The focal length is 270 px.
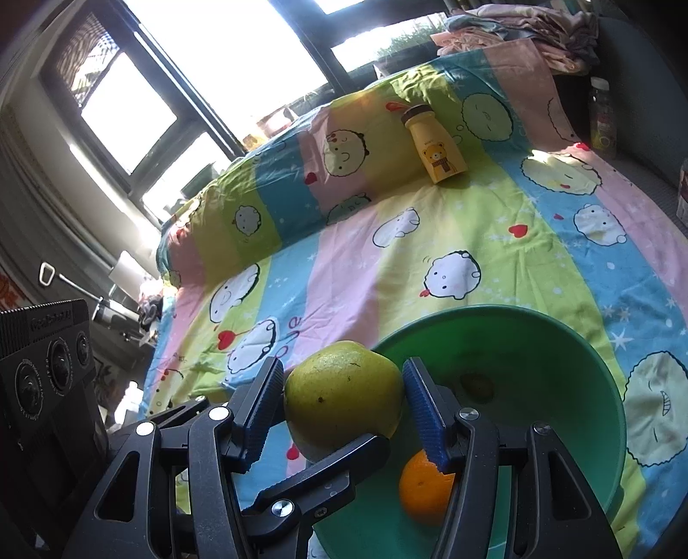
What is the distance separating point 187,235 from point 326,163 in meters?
0.438

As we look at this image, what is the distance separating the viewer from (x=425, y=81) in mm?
374

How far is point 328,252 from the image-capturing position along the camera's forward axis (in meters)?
0.432

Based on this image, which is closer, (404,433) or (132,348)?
(404,433)

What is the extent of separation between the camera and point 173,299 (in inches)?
26.13

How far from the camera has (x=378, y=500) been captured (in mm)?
169

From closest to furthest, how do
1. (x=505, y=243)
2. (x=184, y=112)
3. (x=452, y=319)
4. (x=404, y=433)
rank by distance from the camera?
(x=452, y=319)
(x=404, y=433)
(x=505, y=243)
(x=184, y=112)

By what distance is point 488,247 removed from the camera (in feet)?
0.921

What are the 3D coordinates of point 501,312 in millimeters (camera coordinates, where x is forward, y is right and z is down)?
(159, 109, 12)

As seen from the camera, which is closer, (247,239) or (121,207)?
(247,239)

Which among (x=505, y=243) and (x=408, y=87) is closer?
(x=505, y=243)

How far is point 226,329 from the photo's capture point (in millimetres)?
459

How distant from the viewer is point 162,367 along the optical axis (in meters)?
0.526

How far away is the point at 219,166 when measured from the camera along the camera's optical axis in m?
1.117

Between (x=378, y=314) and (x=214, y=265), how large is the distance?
0.520m

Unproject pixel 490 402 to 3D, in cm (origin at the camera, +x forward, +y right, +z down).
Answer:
(18.4, 12.4, 9.1)

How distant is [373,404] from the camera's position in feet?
0.316

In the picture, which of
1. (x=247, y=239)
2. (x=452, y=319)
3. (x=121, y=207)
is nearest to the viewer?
(x=452, y=319)

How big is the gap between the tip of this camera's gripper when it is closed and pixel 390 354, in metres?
0.078

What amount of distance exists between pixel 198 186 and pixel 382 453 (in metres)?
1.482

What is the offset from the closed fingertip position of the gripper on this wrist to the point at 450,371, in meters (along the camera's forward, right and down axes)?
(0.084, 0.094, 0.031)

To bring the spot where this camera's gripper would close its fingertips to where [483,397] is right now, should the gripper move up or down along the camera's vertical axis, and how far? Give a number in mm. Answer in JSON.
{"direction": "down", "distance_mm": 50}

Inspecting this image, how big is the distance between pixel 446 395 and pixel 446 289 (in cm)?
20.3

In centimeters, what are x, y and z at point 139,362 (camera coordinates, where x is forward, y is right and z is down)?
(175.5, -176.3, 59.5)

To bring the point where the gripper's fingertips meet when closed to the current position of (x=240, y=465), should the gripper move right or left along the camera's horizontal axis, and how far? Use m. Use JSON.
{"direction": "left", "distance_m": 0.031}

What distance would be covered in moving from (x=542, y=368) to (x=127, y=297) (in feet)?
6.046

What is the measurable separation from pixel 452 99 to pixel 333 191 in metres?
0.305
